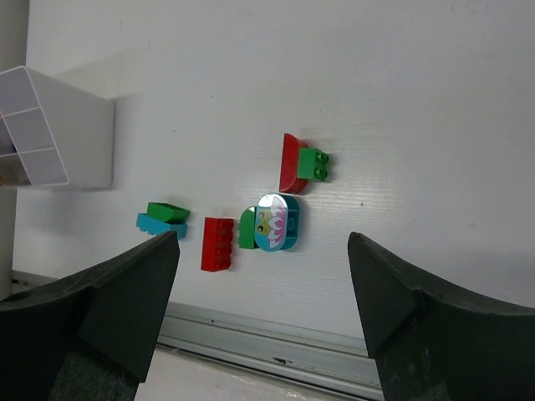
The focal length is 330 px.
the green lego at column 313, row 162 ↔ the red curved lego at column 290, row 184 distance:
33 millimetres
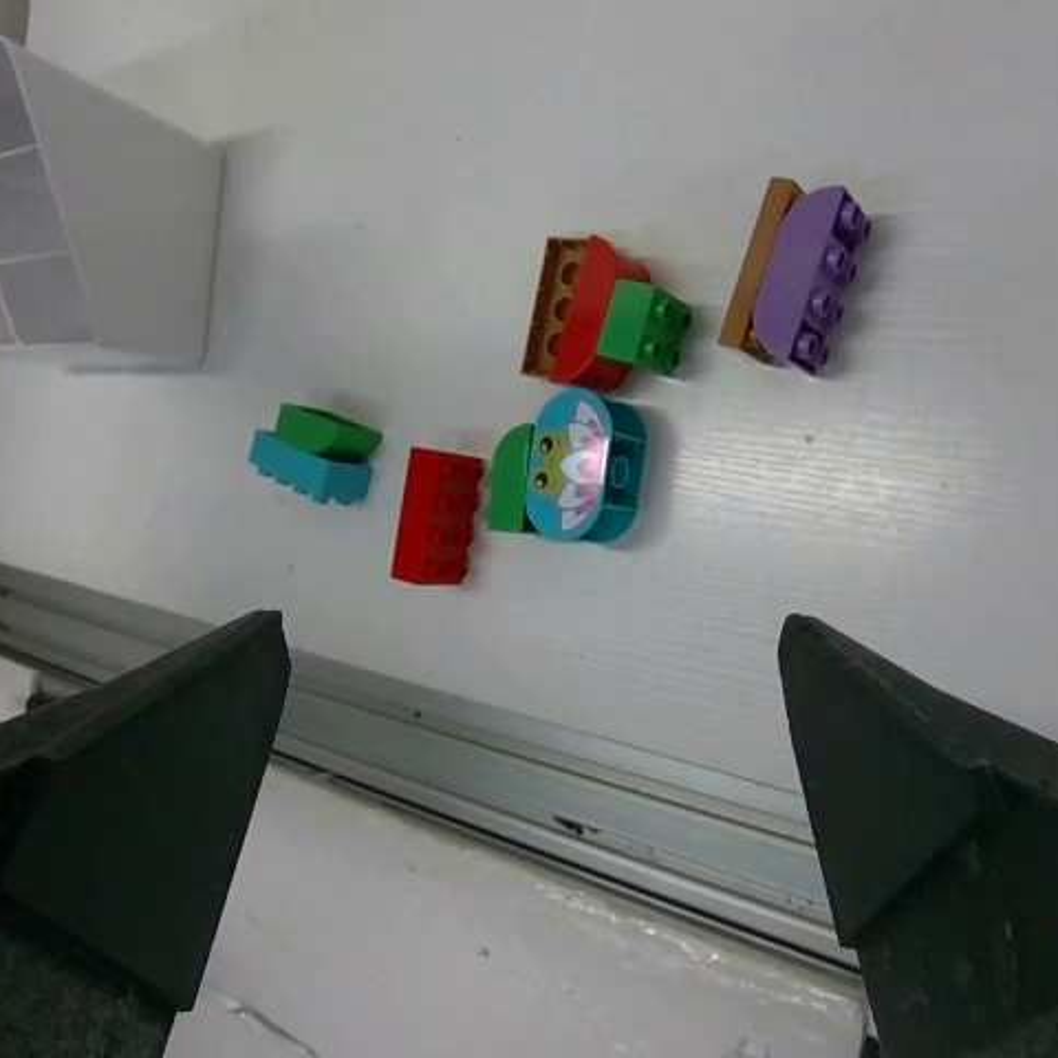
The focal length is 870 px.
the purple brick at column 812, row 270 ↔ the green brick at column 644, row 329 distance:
68 millimetres
